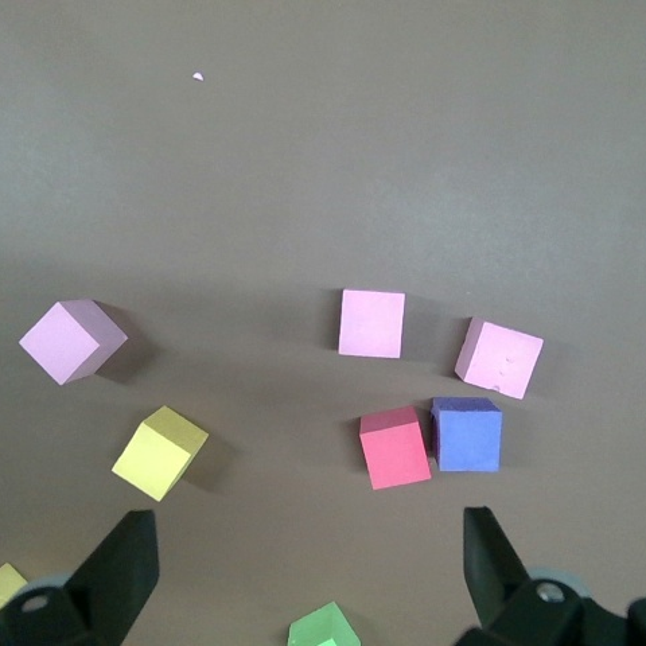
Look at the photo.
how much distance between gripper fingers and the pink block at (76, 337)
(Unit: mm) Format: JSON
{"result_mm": 429}
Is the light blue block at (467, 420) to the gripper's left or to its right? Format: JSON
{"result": "right"}
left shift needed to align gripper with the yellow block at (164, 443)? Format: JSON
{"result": true}
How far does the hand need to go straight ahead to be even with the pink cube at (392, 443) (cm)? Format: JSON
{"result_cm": 33.8}
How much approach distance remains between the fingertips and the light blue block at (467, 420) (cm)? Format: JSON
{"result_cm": 33.5}
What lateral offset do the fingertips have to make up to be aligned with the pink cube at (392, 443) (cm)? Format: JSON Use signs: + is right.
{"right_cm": 5.9}
